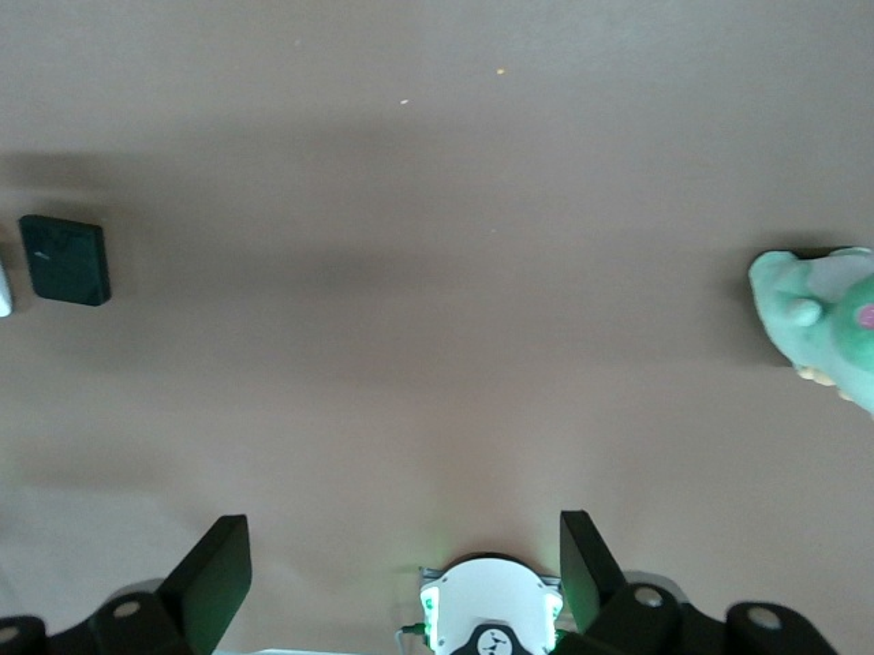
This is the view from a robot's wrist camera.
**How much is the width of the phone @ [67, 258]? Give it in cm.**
Around 7.9 cm

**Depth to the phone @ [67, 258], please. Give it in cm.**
Around 51.3 cm

